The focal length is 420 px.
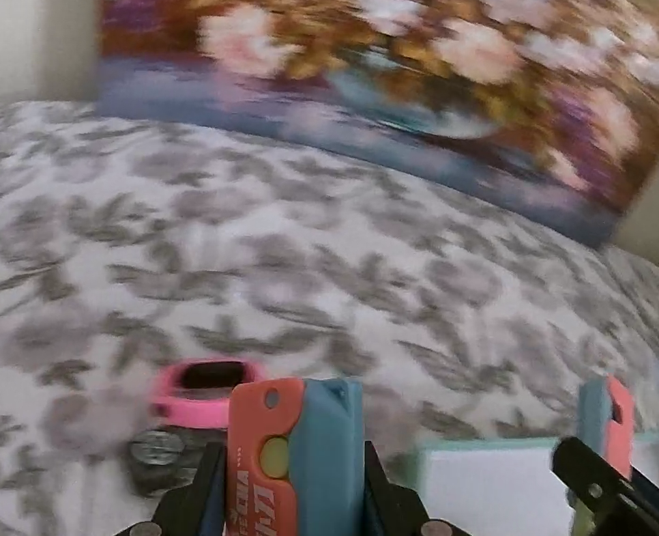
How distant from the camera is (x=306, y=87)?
0.36 meters

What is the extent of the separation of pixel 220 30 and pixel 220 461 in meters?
0.36

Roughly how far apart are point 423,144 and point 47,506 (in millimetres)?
416

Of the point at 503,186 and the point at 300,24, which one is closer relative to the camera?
the point at 300,24

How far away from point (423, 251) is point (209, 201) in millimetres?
179

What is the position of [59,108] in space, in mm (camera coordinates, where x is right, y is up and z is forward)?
(-292, 197, 378)

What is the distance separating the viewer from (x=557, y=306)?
353 millimetres

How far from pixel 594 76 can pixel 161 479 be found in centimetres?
47.0

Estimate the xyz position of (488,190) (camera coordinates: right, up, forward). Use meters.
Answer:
(0.166, 0.085, 0.412)

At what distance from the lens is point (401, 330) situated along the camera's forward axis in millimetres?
289

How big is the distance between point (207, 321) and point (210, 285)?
28 mm

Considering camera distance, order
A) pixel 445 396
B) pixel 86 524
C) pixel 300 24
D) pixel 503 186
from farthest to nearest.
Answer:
1. pixel 503 186
2. pixel 300 24
3. pixel 445 396
4. pixel 86 524

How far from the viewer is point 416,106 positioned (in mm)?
366

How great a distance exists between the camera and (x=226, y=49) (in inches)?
13.42

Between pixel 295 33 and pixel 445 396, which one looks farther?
pixel 295 33

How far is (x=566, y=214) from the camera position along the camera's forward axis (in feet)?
1.36

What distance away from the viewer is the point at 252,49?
1.118ft

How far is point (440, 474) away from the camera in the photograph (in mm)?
226

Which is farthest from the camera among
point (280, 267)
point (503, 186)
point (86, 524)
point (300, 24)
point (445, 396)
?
point (503, 186)

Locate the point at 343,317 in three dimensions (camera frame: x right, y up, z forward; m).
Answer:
(0.010, -0.033, 0.284)

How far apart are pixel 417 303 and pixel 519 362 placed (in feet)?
0.31

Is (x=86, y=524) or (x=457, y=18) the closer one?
(x=86, y=524)

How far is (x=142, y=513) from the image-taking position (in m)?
0.18
